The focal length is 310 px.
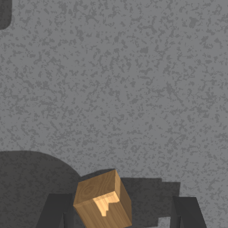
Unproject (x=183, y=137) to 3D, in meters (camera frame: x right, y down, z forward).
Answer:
(0.035, 0.012, 0.158)

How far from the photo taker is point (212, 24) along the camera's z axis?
0.138 meters

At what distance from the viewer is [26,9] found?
13.8 centimetres

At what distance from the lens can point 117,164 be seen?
6.51 inches

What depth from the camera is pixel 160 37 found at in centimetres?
14.1

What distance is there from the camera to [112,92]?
15.1 cm

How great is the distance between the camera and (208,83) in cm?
14.8

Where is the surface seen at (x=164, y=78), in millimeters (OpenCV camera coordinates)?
(24, -16, 148)

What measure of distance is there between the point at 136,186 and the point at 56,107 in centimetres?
6.1

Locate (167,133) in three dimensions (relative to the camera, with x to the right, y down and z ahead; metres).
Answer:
(0.027, 0.010, 0.158)

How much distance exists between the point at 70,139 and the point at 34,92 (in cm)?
3.0

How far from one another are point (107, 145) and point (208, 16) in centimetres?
7.7

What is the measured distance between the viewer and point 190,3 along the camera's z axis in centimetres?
13.6

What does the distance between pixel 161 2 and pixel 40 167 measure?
0.334 feet

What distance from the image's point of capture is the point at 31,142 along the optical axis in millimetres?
162

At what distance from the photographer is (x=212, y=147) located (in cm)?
16.0

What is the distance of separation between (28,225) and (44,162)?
0.147 ft
